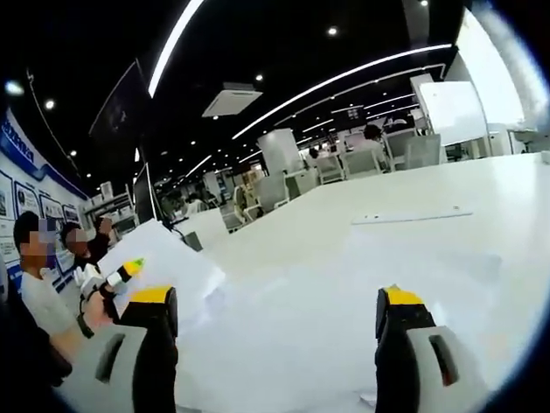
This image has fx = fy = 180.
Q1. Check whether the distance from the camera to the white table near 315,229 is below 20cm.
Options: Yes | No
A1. No

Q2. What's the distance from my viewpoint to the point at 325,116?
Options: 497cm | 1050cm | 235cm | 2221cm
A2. 497cm

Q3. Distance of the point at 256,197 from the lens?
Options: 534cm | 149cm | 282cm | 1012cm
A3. 282cm

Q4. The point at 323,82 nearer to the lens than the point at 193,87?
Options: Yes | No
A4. No

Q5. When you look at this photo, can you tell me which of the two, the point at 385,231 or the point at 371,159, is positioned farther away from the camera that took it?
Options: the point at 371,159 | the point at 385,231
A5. the point at 371,159

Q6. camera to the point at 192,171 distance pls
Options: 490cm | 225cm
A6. 490cm

